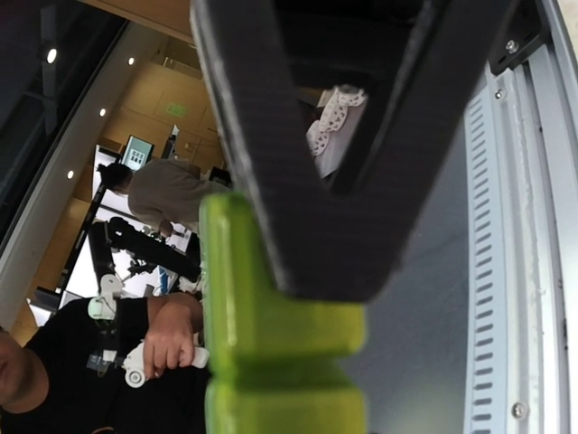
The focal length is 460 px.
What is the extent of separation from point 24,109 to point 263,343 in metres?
5.703

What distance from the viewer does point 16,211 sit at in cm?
496.0

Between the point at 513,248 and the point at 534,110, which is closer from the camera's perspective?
the point at 513,248

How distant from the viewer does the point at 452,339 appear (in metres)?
0.349

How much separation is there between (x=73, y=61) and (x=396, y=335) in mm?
6052

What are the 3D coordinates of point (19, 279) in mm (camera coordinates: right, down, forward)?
(-3110, 731, 4933)

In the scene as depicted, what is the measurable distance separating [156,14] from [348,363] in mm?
1409

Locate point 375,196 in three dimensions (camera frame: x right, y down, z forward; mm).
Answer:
(12, -3, 60)

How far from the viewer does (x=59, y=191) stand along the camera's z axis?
17.737ft

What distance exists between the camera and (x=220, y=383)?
68 mm

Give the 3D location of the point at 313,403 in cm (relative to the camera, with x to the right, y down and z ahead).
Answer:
(0.4, 2.8, 6.6)

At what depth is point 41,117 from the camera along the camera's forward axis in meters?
5.134

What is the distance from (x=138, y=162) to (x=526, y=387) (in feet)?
11.420

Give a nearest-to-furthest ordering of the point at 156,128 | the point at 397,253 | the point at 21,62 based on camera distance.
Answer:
the point at 397,253 < the point at 21,62 < the point at 156,128

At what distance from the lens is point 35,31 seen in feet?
14.421

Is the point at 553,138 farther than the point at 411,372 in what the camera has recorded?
No

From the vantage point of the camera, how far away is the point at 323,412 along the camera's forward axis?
66 mm

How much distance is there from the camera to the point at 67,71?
534.0 centimetres

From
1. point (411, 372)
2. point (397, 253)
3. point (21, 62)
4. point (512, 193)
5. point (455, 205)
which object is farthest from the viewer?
point (21, 62)

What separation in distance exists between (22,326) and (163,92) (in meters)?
3.611

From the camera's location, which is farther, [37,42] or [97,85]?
[97,85]

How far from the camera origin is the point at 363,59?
11.6 cm

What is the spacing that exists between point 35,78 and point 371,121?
5.657m
